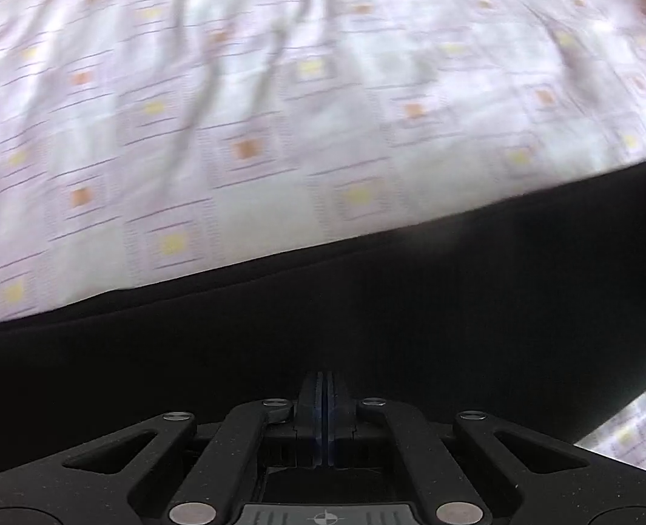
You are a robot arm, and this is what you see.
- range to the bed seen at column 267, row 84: 8.9 inches
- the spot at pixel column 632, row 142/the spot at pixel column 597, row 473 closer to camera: the spot at pixel column 597, row 473
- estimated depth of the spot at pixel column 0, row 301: 7.2 inches
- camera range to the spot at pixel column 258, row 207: 8.0 inches
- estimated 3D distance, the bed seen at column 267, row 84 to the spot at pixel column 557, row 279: 6.9 inches
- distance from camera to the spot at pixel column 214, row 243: 7.8 inches
